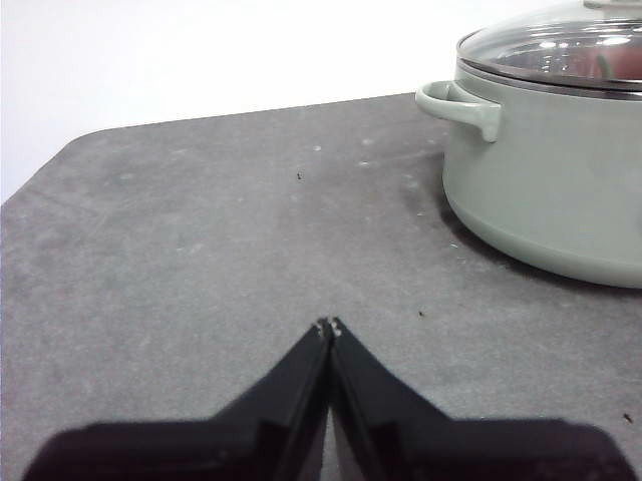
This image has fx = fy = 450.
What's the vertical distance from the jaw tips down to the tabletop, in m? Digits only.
0.12
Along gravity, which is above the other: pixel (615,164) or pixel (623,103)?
pixel (623,103)
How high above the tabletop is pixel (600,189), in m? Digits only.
0.08
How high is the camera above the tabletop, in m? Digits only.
0.21
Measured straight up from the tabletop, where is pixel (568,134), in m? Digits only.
0.11
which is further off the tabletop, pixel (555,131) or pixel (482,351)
pixel (555,131)
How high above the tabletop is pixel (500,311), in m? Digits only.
0.00
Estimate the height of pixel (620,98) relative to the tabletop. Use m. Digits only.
0.13
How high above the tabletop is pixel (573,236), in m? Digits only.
0.05
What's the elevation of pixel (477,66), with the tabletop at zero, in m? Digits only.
0.14
